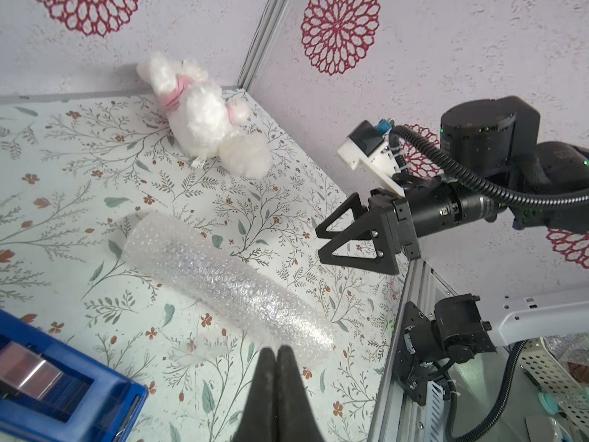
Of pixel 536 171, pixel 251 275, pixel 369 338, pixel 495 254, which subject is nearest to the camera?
pixel 536 171

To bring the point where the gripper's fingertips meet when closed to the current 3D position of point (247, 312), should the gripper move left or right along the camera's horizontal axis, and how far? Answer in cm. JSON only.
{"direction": "left", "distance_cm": 5.7}

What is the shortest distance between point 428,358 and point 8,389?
563 mm

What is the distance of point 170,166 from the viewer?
1.399 feet

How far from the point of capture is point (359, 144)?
0.275 metres

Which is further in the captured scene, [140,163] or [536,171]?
[140,163]

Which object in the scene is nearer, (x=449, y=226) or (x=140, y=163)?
(x=449, y=226)

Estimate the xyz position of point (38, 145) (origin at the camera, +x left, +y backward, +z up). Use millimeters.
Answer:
(359, -322, 99)

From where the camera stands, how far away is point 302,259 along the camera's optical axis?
1.570 ft

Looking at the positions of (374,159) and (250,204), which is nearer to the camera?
(374,159)

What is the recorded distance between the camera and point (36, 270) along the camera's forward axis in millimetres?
251

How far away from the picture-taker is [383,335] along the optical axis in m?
0.488

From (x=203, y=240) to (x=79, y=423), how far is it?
201mm

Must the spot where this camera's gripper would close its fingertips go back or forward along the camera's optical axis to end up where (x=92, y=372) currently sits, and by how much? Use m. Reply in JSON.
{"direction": "forward", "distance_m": 0.107}

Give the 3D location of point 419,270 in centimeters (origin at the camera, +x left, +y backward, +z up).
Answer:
(-33.5, -69.4, -12.6)

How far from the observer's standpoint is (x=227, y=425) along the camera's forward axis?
274 millimetres

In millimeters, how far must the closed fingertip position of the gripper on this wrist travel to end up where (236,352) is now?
261

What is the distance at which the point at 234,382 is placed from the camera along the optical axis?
0.301 meters

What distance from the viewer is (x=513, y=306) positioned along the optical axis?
0.410 metres

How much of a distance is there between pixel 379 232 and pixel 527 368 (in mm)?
739

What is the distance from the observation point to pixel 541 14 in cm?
48.7

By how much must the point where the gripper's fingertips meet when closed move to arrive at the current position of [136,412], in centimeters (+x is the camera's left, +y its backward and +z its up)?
(12.9, -10.8, -10.3)

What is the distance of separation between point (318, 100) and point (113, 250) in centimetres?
65.1

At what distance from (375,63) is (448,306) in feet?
1.807

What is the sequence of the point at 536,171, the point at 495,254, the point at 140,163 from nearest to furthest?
the point at 536,171 → the point at 140,163 → the point at 495,254

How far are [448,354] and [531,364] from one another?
0.406m

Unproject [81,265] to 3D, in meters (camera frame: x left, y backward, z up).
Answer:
(0.251, -0.276, -0.049)
